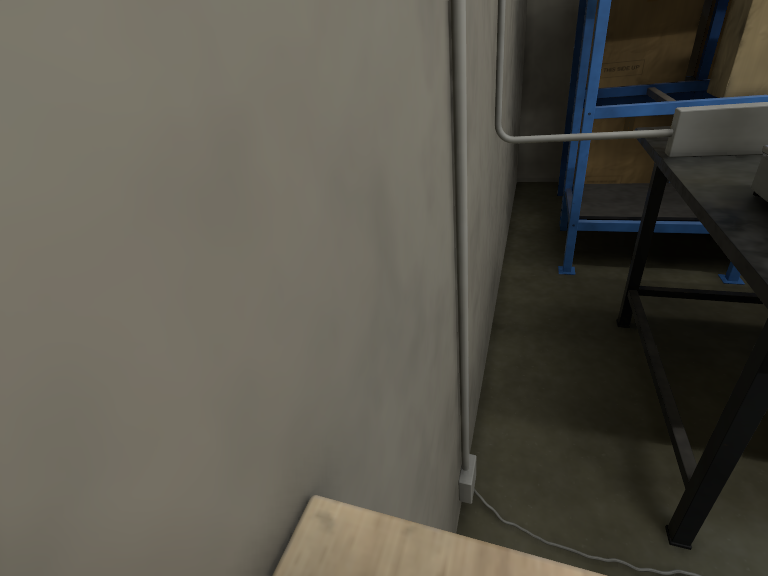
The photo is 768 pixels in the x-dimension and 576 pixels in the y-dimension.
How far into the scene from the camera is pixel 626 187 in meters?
2.21

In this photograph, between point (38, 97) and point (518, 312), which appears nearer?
point (38, 97)

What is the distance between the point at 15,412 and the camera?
104 mm

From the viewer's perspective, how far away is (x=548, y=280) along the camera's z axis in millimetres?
2057

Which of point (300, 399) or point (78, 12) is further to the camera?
point (300, 399)

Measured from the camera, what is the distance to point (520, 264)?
87.65 inches

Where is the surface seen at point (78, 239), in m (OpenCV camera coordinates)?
(-0.088, -0.014, 0.115)

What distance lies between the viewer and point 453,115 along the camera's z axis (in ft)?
1.98

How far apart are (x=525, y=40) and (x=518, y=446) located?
282.9cm

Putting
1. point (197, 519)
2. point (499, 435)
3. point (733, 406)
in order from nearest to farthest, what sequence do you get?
point (197, 519) < point (733, 406) < point (499, 435)

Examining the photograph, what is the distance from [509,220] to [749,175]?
1.75 m

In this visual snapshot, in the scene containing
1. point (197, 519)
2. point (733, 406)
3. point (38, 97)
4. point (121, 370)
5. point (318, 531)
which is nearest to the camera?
point (38, 97)

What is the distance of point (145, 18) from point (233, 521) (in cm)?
20.8

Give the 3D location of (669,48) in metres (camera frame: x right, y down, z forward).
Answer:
(1.467, -1.231, 2.048)

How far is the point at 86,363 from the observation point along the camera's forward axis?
120mm

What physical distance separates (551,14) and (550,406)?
8.879 feet

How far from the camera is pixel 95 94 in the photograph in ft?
0.38

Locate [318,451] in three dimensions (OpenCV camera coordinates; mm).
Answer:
(-44, 110, 268)

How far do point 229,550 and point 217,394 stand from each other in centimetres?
7.9

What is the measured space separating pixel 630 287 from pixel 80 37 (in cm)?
182.2

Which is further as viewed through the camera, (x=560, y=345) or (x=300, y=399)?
(x=560, y=345)

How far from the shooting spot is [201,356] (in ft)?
0.54

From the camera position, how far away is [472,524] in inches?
42.80
